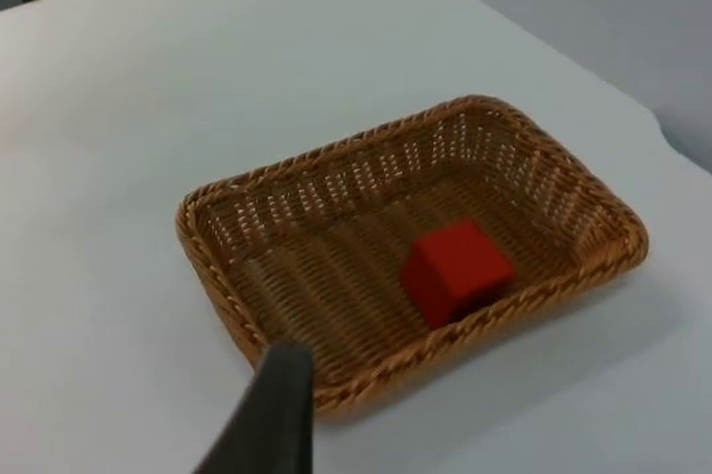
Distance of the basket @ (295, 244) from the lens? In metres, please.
Measured from the camera, the basket @ (295, 244) is 0.606 m away.
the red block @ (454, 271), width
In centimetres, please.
The red block @ (454, 271) measures 6.8 cm across.
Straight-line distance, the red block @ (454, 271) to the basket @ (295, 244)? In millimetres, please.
Measured in 3D, the distance from the red block @ (454, 271) to the basket @ (295, 244) is 131 mm.
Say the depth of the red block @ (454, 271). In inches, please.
The red block @ (454, 271) has a depth from the camera of 20.7 in.
